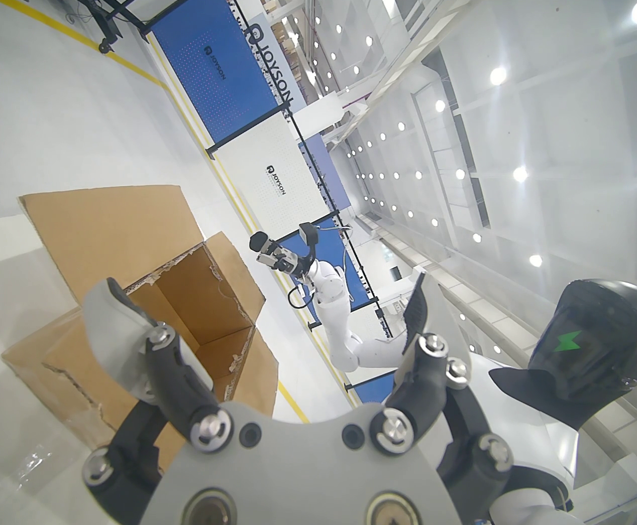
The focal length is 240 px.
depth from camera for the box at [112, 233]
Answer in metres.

Estimated at 0.3 m.

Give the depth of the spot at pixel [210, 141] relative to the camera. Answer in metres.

Approximately 2.9 m.

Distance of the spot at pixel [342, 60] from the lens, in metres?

I'd say 6.1 m.

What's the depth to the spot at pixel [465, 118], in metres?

Its depth is about 4.5 m.

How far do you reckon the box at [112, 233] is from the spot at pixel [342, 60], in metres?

It comes to 7.9 m.

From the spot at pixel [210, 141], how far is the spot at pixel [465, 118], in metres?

Approximately 4.6 m.

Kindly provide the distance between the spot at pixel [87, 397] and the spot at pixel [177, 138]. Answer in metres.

Straight line: 2.8 m.

